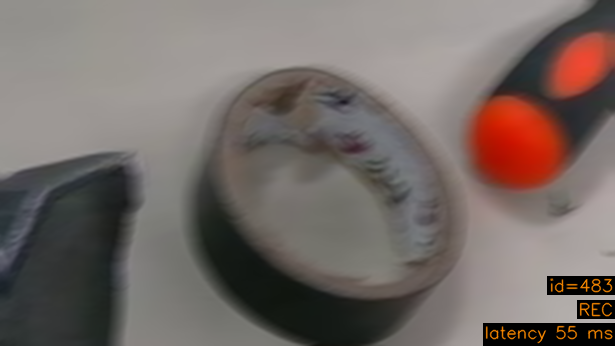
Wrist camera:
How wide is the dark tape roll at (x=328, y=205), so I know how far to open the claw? roughly 5.1 cm
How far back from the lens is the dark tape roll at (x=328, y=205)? roughly 19.6 cm
